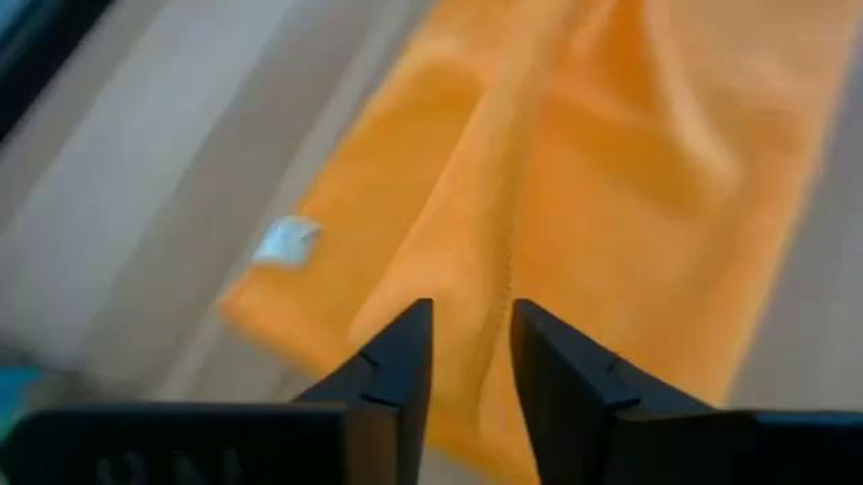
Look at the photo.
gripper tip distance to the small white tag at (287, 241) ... 0.11 m
